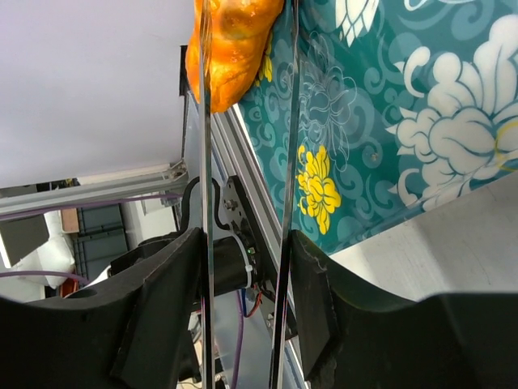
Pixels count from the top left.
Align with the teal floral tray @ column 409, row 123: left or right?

right

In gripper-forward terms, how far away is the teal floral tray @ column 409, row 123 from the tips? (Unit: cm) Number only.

3.8

